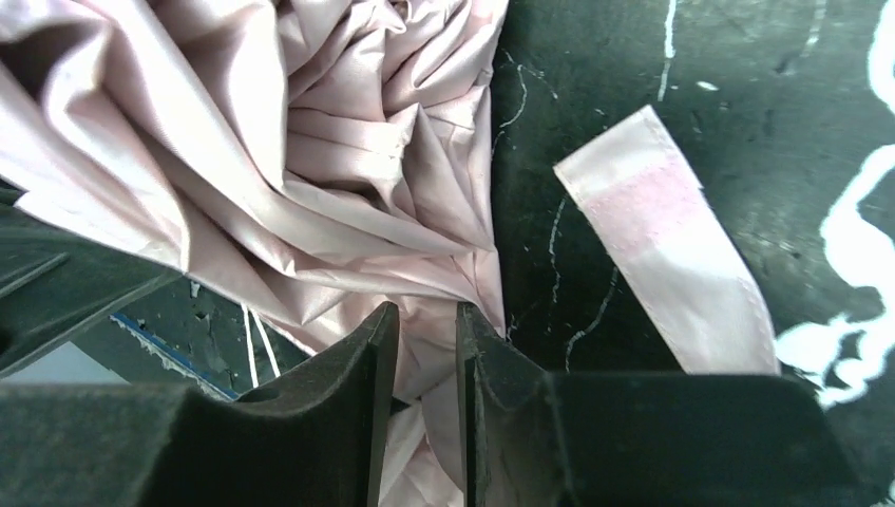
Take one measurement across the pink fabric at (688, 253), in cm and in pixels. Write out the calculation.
Actual size ≈ 2.8 cm
Edges: (633, 290), (723, 231)
Size in pixels = √((723 − 633)² + (290 − 231)²) = 108 px
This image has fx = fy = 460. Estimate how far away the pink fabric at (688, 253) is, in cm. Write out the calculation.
Distance from the camera = focal length × actual size ÷ size in pixels = 460 × 2.8 ÷ 108 = 11.9 cm
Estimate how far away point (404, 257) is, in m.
0.144
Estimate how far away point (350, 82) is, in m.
0.127
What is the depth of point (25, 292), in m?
0.144
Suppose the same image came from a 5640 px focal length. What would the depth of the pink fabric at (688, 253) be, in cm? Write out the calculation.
Distance from the camera = focal length × actual size ÷ size in pixels = 5640 × 2.8 ÷ 108 = 146.2 cm
